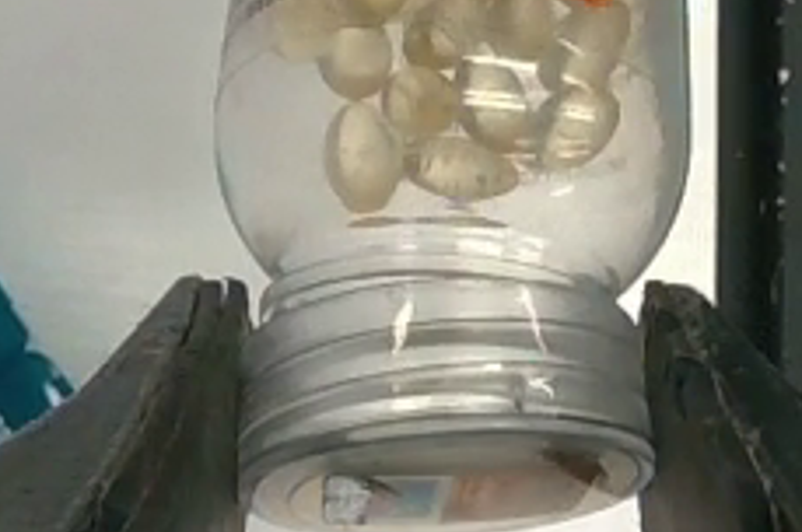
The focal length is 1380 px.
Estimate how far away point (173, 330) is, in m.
0.12
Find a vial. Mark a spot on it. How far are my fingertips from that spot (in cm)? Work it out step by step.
Where the fingertips would meet: at (444, 316), depth ~ 14.9 cm
Vial: at (453, 89), depth ~ 12.6 cm
Ahead = object depth - fingertip depth = 12.6 - 14.9 = -2.3 cm
Right of the fingertips ~ 0.1 cm
Down from the fingertips ~ -2.4 cm
Total distance = sqrt(ahead**2 + right**2 + down**2) = sqrt((-2.3)**2 + 0.1**2 + (-2.4)**2) = 3.3 cm
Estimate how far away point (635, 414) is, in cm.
12.3
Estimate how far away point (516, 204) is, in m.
0.12
